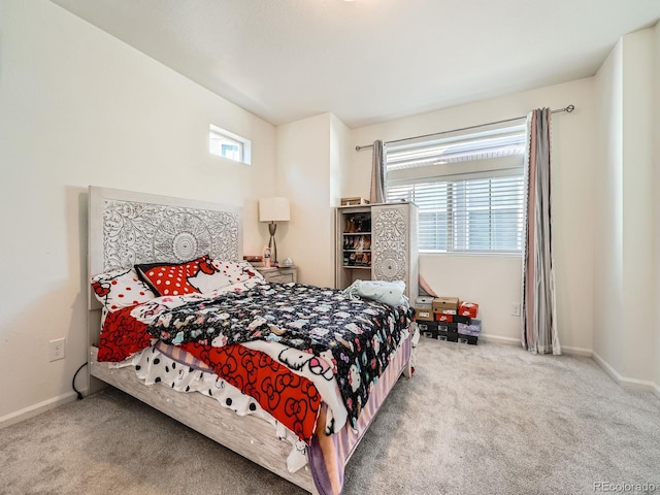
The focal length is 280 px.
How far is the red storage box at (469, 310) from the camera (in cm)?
300.7
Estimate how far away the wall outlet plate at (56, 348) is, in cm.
185.4
